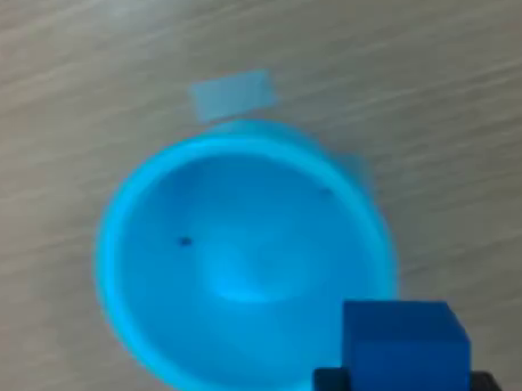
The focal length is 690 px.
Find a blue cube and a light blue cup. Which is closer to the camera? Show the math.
Blue cube: at (405, 348), depth ~ 13.9 cm
Light blue cup: at (237, 239), depth ~ 30.4 cm
Compare the depths: 13.9 < 30.4
Answer: blue cube
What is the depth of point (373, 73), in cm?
28.7
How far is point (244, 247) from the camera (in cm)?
30.4
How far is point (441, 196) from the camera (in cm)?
29.9
